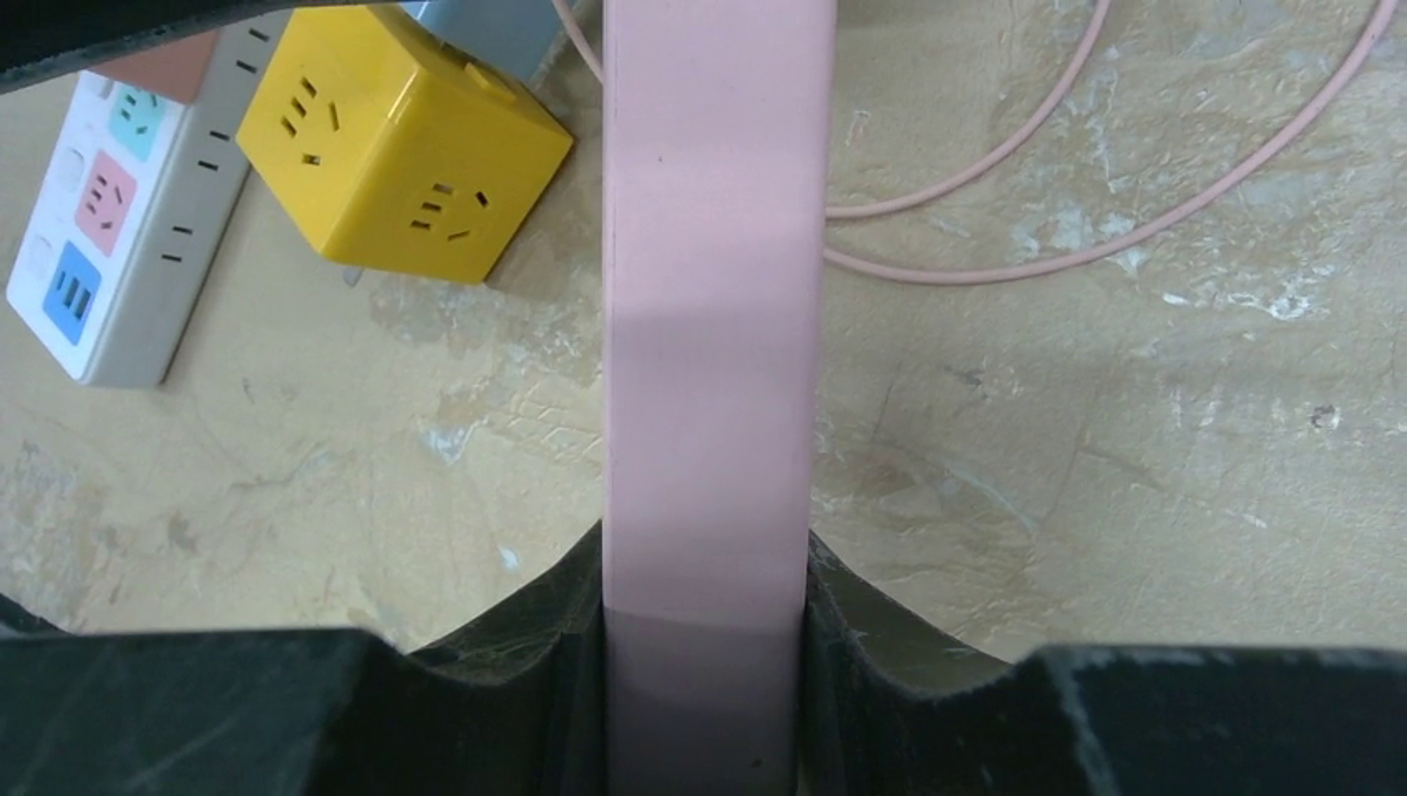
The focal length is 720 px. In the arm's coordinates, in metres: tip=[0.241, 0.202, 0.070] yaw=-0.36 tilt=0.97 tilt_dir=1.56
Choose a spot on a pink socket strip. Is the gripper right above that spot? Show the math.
Pink socket strip: at (715, 111)
Going straight down, the gripper lands at: (798, 517)
Gap right in the picture ≈ 0.033 m, ignoring height (the point only appears left of the landing spot because of the viewpoint)
Gap up in the picture ≈ 0.055 m
Picture right, in the arm's axes = (cos(yaw), sin(yaw)) = (cos(-0.36), sin(-0.36)) = (0.936, -0.352)
Picture up, in the arm's axes = (-sin(yaw), cos(yaw)) = (0.352, 0.936)
Move = gap right × picture right + gap up × picture up = 0.033 × (0.936, -0.352) + 0.055 × (0.352, 0.936) = (0.050, 0.040) m
Target = tip + move = (0.241, 0.202) + (0.050, 0.040) = (0.291, 0.242) m
Length of the move = √(0.050² + 0.040²) = 0.064 m
Lined up (within 0.02 m)? 0.064 ≥ 0.02, so no
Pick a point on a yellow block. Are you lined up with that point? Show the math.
Yellow block: at (402, 145)
Going straight down, the gripper lands at: (798, 517)
Gap right in the picture ≈ -0.082 m
Gap up in the picture ≈ 0.095 m
Picture right, in the arm's axes = (cos(yaw), sin(yaw)) = (cos(-0.36), sin(-0.36)) = (0.936, -0.352)
Picture up, in the arm's axes = (-sin(yaw), cos(yaw)) = (0.352, 0.936)
Move = gap right × picture right + gap up × picture up = -0.082 × (0.936, -0.352) + 0.095 × (0.352, 0.936) = (-0.043, 0.118) m
Target = tip + move = (0.241, 0.202) + (-0.043, 0.118) = (0.198, 0.320) m
Length of the move = √((-0.043)² + 0.118²) = 0.126 m
Lined up (within 0.02 m)? 0.126 ≥ 0.02, so no
